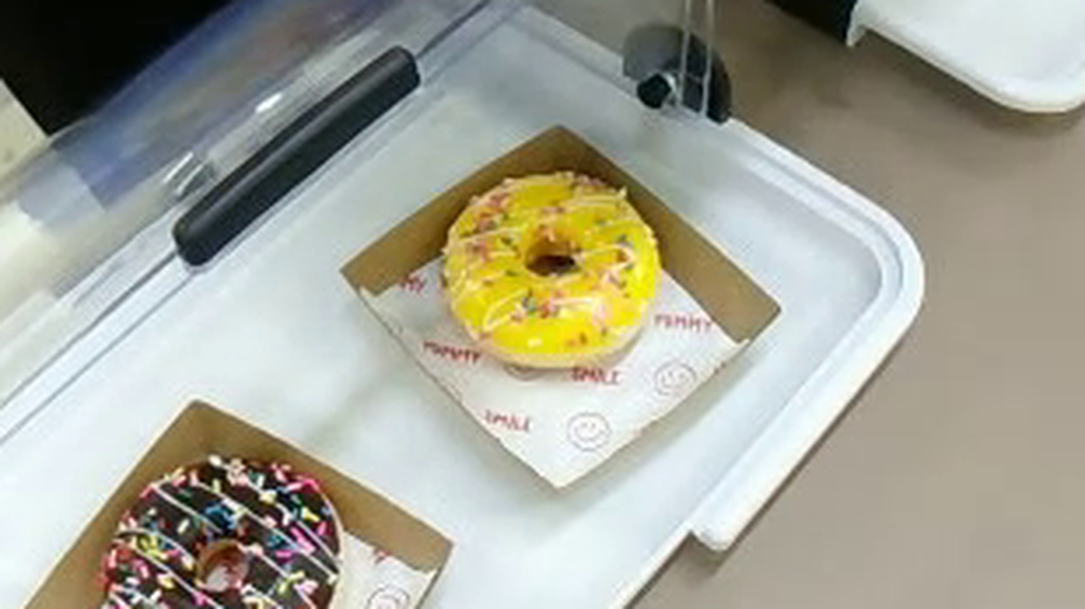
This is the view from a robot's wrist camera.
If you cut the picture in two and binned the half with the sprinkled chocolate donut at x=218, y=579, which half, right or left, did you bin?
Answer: left
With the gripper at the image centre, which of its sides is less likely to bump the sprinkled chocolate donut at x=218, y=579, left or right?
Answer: right
